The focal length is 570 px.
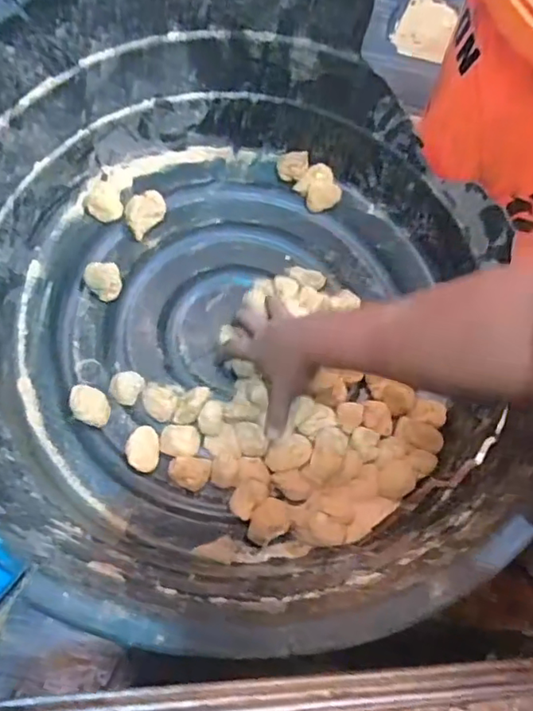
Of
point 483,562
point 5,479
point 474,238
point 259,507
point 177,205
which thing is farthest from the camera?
point 177,205

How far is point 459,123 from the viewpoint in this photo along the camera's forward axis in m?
0.607

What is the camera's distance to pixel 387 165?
707 millimetres

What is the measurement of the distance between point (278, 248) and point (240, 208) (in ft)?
0.237

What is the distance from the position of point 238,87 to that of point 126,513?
0.491 meters

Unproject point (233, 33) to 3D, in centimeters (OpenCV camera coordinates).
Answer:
(-3.6, -33.3, 63.6)

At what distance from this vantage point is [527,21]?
1.522 ft

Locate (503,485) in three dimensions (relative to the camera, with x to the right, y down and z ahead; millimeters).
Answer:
(191, 107, 465)

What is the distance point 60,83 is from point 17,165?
0.294 ft

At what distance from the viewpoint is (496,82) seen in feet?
1.774

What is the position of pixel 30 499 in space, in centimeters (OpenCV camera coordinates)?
(-20.4, 12.5, 47.5)

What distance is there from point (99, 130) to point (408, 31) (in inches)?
18.27

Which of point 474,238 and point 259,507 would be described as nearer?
point 259,507

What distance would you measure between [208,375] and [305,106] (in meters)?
0.330

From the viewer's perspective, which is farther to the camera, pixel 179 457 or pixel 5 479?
pixel 179 457

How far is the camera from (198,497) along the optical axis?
59.4 cm

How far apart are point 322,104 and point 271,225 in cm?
14.2

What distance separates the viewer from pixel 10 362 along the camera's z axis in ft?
2.004

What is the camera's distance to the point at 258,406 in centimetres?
59.1

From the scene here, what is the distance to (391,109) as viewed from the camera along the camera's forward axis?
66.5 cm

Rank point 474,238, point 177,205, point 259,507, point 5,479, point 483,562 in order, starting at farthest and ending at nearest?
point 177,205, point 474,238, point 259,507, point 5,479, point 483,562

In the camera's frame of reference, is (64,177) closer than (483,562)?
No

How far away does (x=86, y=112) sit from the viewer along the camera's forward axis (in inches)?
24.80
